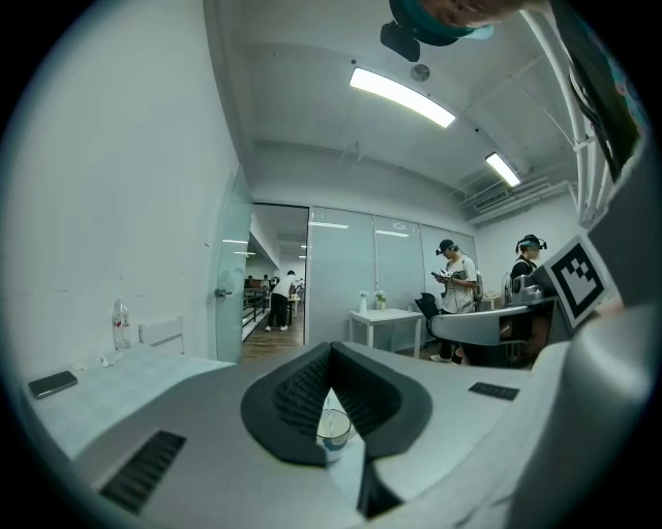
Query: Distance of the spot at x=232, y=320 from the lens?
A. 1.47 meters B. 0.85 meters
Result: A
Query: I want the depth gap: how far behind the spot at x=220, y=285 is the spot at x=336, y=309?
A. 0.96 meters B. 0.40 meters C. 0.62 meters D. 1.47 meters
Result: A
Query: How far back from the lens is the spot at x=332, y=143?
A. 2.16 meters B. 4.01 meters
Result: A
